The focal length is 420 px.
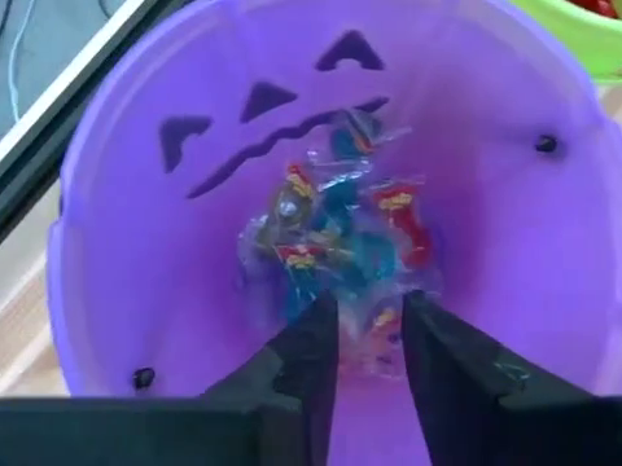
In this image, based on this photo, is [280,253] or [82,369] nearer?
[82,369]

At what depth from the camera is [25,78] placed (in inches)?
45.20

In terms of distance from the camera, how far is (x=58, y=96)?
24.8 cm

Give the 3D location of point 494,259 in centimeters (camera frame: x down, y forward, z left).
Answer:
(1.3, 19.5, -8.7)

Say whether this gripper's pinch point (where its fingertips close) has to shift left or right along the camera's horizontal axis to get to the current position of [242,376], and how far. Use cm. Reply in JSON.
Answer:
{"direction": "left", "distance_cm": 2.6}

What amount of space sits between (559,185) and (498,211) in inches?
1.75

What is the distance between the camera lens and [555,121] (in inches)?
5.17

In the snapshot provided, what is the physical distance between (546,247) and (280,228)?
0.441 feet

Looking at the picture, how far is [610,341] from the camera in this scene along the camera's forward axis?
0.12 meters

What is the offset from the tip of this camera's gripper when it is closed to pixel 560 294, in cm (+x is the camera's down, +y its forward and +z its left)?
(0.2, 3.6, -7.3)

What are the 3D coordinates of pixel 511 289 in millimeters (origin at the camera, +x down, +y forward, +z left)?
(25, 179, -88)

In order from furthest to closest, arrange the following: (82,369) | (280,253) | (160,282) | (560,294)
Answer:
(280,253) → (160,282) → (560,294) → (82,369)

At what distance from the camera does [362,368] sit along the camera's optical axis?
22.6 cm

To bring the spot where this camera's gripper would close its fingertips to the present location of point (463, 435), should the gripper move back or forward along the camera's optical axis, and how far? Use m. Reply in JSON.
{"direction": "back", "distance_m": 0.042}

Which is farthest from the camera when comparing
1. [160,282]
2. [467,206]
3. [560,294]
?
[467,206]

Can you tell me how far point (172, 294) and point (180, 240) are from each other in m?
0.03

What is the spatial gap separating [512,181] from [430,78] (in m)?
0.05

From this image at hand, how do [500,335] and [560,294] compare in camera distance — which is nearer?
[560,294]

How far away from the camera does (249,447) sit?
36 millimetres

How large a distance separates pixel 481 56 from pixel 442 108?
0.04 metres

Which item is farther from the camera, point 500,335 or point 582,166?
point 500,335

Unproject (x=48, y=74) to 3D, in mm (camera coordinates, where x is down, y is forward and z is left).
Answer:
(-421, 1145, 695)

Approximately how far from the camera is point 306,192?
0.24 m

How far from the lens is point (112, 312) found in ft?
0.45

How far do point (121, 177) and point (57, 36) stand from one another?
4.208 feet

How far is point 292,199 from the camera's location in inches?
9.40

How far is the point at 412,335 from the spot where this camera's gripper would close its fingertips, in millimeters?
17
